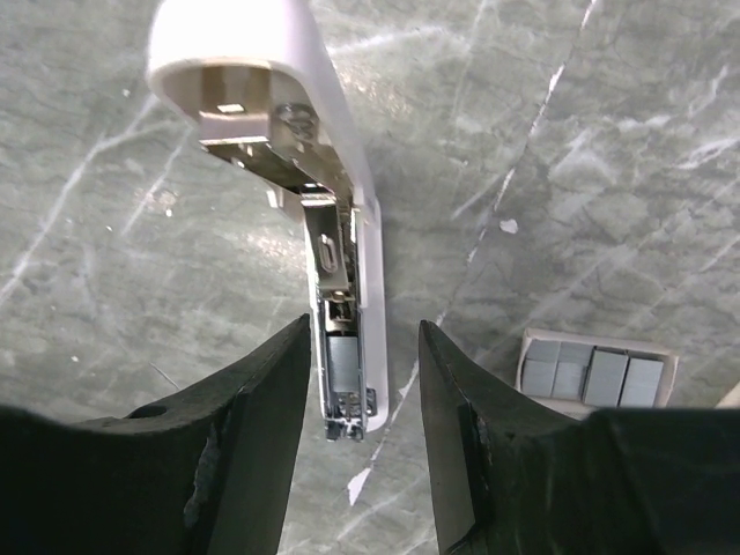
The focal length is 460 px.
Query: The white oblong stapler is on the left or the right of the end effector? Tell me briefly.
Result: Left, that's it.
